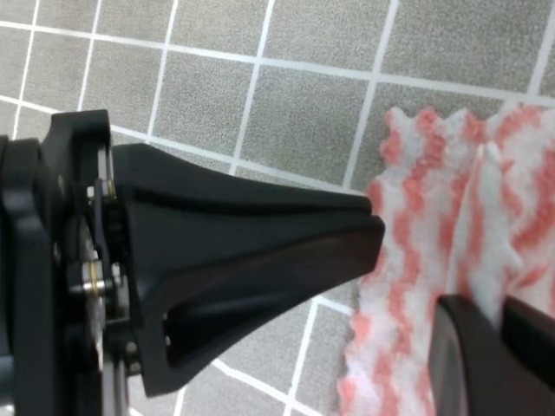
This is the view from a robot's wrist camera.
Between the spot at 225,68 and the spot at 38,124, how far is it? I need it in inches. 4.5 in
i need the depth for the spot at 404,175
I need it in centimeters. 16.5 cm
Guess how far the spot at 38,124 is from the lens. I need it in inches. 10.4 in
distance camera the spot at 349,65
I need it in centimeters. 17.6 cm
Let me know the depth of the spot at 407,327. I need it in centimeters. 16.6 cm
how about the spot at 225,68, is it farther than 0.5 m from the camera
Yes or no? no
